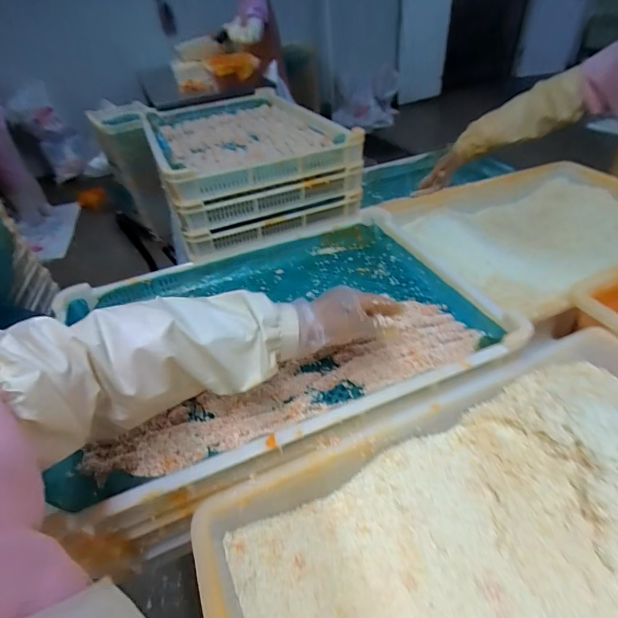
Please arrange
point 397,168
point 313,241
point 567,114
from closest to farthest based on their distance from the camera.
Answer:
point 313,241
point 567,114
point 397,168

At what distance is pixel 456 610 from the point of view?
1.195 ft

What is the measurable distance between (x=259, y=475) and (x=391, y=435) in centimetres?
15.9

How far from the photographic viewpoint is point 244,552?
40.4 cm

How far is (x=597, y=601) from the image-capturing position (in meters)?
0.330

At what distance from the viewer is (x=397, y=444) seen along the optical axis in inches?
18.31

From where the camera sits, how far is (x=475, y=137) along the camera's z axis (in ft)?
3.606

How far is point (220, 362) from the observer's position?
369mm

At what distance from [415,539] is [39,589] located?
0.358 m

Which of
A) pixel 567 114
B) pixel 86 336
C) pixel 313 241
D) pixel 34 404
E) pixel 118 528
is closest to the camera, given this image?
pixel 34 404

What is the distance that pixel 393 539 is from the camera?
0.421m

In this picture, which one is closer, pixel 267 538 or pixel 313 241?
pixel 267 538

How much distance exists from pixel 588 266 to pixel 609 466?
1.666 ft

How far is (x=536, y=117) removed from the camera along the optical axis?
1026 mm

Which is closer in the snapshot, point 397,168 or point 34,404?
point 34,404

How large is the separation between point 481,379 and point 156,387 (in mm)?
386

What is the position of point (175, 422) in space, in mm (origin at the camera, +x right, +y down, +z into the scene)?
(-163, 139, 449)

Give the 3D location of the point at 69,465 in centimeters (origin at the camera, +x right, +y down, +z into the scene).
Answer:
(-26.2, 17.1, 40.2)

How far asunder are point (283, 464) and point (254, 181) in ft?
1.779

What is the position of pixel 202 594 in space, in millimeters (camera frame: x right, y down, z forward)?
(-96, 258, 331)

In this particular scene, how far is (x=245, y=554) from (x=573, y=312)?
0.619 m

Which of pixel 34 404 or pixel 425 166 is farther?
pixel 425 166

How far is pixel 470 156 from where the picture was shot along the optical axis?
3.663 feet
